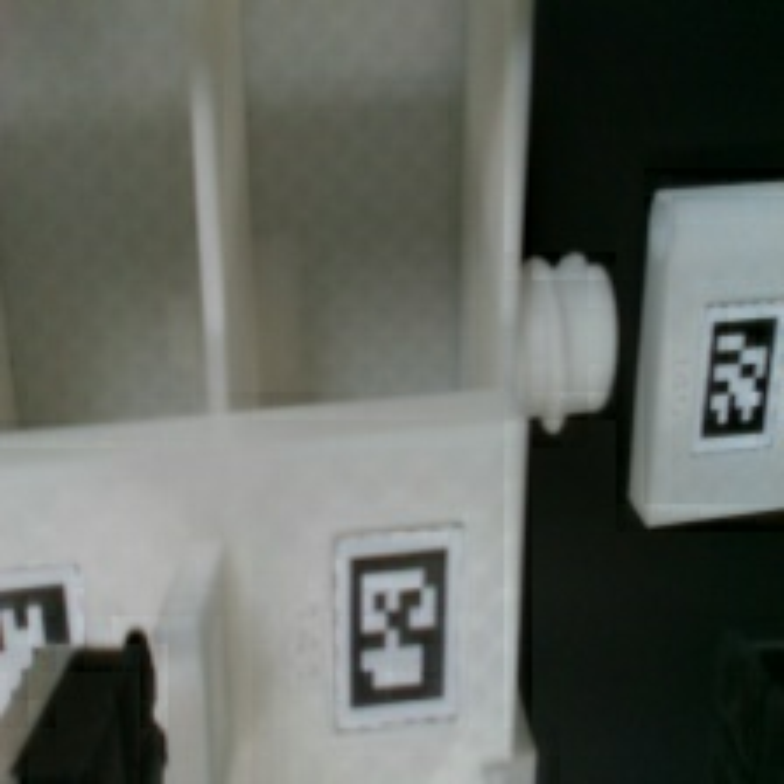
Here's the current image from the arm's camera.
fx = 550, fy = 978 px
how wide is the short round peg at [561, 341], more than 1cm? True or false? true
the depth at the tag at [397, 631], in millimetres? I'd say 127mm.
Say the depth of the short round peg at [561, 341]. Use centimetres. Close to 13.1cm.
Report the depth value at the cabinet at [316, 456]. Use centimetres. Close to 11.9cm.
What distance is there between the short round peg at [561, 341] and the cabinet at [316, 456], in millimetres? Somewhere around 59mm.
